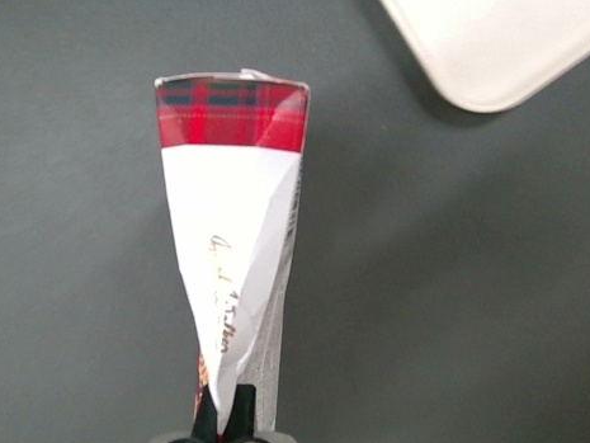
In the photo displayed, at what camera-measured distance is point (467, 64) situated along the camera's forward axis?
284mm

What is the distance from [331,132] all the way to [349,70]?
35mm

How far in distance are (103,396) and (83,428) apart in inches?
1.06

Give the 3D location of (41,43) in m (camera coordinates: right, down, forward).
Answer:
(-0.142, -0.099, 0.270)

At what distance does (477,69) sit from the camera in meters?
0.285

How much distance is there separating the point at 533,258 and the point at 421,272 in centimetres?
6.8

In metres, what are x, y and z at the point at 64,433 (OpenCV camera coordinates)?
(-0.150, 0.138, 0.302)

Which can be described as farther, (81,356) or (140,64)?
(81,356)

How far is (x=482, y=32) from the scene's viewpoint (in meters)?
0.283

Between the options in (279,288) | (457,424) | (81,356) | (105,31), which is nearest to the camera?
(279,288)

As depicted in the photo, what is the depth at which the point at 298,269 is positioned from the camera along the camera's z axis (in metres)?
0.296

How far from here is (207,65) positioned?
0.909 feet

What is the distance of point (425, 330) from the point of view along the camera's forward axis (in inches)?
12.11

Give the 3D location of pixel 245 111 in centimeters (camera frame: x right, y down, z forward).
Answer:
(-1.4, -3.2, 14.3)

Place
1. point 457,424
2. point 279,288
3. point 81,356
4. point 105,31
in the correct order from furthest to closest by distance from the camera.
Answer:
point 457,424 > point 81,356 > point 105,31 > point 279,288

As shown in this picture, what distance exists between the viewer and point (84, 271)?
0.946 feet

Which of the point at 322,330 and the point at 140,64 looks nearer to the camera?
the point at 140,64

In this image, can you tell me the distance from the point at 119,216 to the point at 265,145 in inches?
6.82

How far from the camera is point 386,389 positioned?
1.022 feet

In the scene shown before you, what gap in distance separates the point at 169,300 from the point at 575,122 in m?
0.259

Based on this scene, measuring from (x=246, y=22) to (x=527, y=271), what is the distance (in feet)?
0.723

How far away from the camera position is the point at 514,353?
31.4cm
